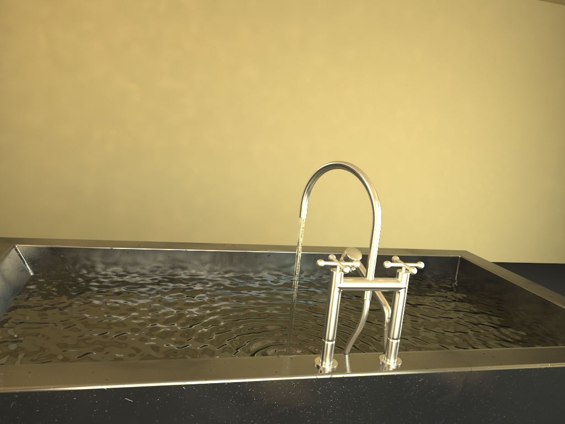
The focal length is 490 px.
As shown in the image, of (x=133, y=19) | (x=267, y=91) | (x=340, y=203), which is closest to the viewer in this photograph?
(x=133, y=19)

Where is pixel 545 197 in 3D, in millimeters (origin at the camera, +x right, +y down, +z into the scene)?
(2820, -77, 5247)

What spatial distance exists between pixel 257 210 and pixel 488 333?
9.72ft

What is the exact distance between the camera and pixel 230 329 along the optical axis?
153cm

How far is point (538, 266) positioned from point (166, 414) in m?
5.20

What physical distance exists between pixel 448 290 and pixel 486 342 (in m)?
0.49

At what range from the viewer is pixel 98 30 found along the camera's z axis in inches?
152

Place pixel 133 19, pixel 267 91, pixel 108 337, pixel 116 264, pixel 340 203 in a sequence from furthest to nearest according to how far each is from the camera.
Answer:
pixel 340 203 → pixel 267 91 → pixel 133 19 → pixel 116 264 → pixel 108 337

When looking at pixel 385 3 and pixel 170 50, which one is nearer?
pixel 170 50

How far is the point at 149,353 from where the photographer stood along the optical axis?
132cm

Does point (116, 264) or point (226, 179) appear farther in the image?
point (226, 179)

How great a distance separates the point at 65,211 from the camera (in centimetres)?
406

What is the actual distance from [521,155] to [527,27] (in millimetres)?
1266

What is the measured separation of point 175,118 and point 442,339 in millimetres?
3138

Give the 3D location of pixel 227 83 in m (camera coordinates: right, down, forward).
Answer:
(-0.47, -1.03, 4.19)

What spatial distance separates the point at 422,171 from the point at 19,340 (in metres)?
4.13

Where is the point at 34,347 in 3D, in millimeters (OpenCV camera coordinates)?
(-656, 378, 1295)

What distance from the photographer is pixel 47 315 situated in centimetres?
149

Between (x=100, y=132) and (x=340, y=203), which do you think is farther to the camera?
(x=340, y=203)

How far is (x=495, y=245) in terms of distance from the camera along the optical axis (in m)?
5.21

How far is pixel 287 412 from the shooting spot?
107 cm

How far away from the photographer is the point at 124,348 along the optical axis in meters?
1.35

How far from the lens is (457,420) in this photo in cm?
120
